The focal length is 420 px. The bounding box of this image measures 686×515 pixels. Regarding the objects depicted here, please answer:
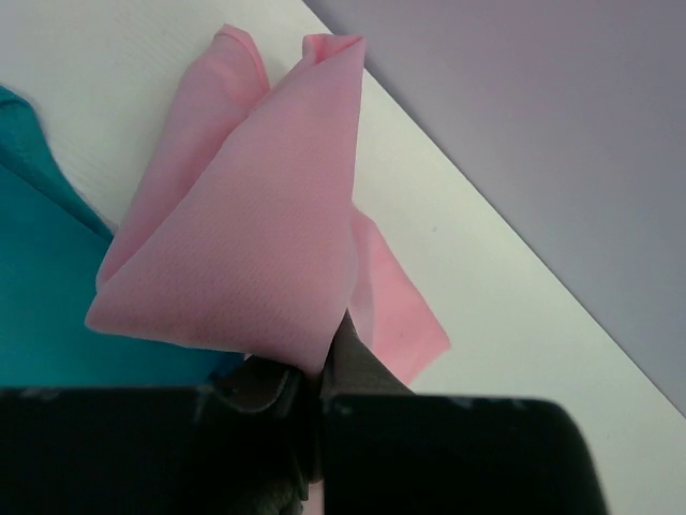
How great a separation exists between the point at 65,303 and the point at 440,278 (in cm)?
25.0

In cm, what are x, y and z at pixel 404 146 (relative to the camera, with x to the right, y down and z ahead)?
(4.7, -8.5, 31.0)

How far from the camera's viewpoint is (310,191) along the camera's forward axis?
123 mm

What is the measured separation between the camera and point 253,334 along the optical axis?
9.7 cm

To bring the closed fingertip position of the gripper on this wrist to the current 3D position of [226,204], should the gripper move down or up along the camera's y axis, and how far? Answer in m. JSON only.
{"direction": "up", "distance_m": 0.032}

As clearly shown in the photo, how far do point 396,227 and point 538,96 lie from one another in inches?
4.98

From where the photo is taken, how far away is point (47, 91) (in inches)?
7.75

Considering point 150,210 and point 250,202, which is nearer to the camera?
point 250,202

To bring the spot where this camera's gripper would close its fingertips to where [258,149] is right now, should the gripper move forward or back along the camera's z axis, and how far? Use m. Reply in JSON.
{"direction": "back", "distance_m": 0.023}

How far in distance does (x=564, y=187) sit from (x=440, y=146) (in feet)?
0.304

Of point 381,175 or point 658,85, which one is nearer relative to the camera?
point 658,85

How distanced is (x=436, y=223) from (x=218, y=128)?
7.32 inches

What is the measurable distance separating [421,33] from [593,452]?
1.529ft

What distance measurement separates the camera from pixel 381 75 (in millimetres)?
282

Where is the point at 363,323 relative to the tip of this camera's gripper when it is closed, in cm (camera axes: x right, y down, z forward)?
(2.0, 2.3, 12.8)

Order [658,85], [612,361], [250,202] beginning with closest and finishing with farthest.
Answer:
[250,202] < [658,85] < [612,361]

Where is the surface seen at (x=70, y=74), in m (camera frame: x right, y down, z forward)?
(-0.131, -0.091, 0.201)

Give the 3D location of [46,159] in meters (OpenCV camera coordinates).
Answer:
(-0.139, -0.049, 0.198)

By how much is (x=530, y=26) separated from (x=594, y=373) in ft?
1.293

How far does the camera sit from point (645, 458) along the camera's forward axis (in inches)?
20.33

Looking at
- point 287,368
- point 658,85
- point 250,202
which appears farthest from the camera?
point 658,85

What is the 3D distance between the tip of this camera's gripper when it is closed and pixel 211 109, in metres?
0.129

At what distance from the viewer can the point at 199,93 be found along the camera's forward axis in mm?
216

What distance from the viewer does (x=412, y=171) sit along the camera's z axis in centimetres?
31.6

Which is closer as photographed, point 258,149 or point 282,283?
point 282,283

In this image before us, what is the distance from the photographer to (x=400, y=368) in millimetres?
300

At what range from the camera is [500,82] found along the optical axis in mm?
231
